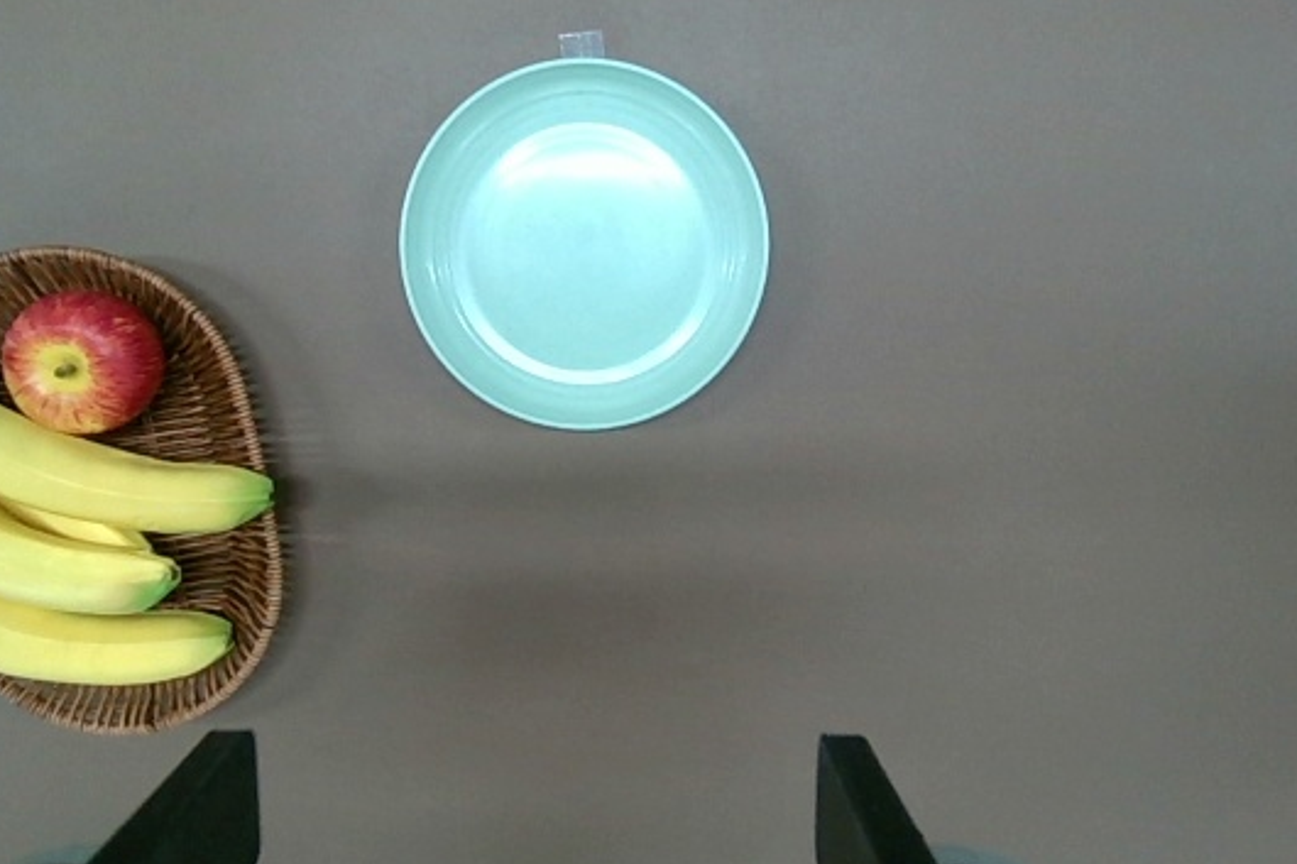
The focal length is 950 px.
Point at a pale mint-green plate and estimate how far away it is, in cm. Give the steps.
Pixel: (583, 214)
Edges: (583, 59), (583, 429)
Size in pixels = 429 - 59 = 370 px
Real size ≈ 19.7 cm
Depth = focal length · real size / size in pixels = 950 · 19.7 / 370 = 50.6 cm
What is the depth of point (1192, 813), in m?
0.572
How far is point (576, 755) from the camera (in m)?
0.573
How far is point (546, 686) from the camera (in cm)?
56.7
